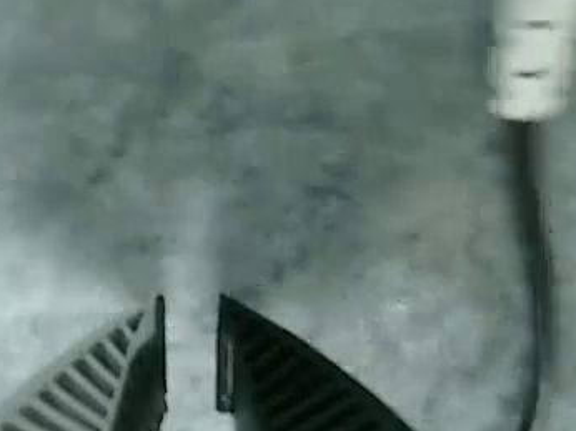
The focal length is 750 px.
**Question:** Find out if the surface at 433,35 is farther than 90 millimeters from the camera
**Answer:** Yes.

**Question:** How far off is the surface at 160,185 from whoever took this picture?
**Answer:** 119 millimeters.

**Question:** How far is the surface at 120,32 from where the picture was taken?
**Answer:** 111 millimeters.

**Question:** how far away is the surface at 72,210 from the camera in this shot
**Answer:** 121 millimeters.

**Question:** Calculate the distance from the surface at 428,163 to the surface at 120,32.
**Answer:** 51 millimeters.

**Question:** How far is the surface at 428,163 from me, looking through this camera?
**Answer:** 119 millimeters.

